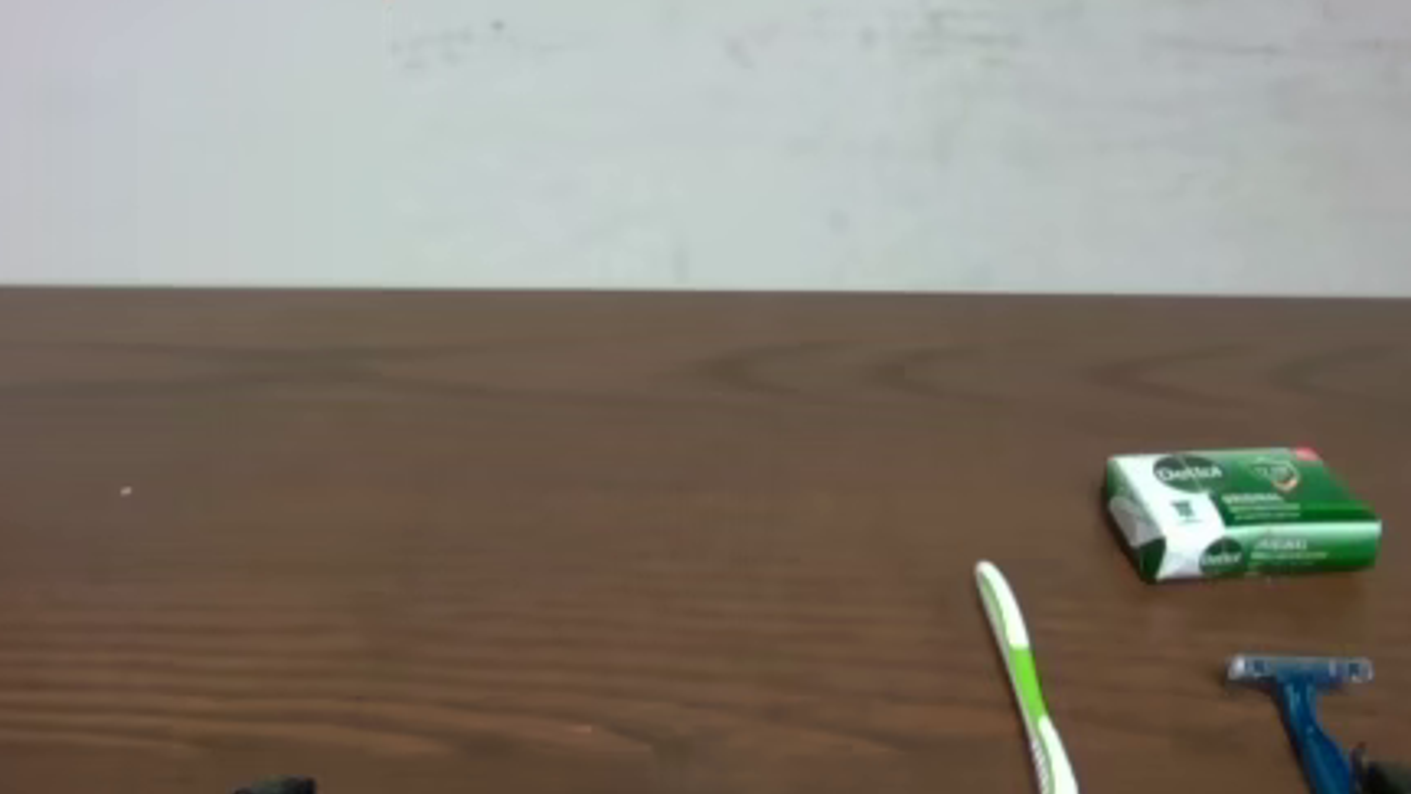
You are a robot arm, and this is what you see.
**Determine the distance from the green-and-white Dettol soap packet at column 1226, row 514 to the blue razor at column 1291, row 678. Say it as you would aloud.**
seven centimetres

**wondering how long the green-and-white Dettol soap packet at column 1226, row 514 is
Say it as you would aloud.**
nine centimetres

